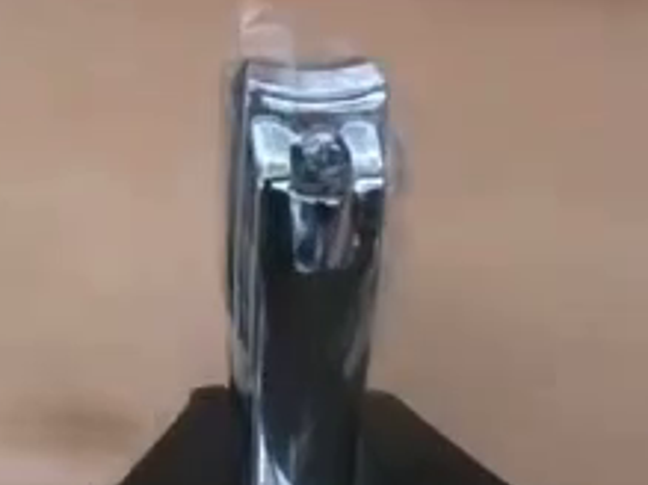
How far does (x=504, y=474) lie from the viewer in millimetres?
152

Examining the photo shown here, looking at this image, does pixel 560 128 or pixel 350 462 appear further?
pixel 560 128

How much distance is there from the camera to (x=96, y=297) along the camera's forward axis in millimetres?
160

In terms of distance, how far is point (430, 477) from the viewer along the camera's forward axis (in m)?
0.08

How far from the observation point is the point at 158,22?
6.38 inches

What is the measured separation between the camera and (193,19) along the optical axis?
0.16 m

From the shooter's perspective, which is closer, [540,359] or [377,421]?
[377,421]

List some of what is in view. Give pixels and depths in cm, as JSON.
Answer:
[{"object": "shiny metal nail clipper", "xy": [297, 317], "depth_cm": 9.6}]

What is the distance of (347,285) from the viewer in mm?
96

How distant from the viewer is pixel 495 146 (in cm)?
15.6

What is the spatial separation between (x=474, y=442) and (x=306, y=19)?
2.89 inches

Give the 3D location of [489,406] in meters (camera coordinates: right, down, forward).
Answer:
(0.025, 0.026, 0.153)

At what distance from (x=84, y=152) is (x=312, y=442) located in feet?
0.27

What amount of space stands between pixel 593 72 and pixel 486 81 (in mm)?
16

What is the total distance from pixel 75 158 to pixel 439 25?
2.53 inches

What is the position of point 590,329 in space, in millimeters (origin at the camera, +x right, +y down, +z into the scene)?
(40, 14, 153)

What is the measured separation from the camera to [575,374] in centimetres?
15.2
